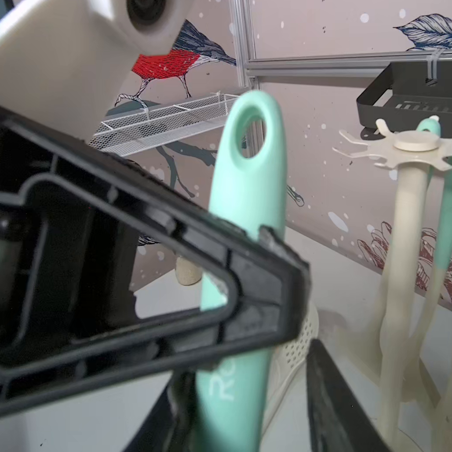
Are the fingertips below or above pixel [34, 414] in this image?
above
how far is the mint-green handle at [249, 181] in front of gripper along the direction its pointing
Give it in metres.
about 0.010 m
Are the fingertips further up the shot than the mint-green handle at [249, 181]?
no
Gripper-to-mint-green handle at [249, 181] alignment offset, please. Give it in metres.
0.001 m to the left / 0.053 m up
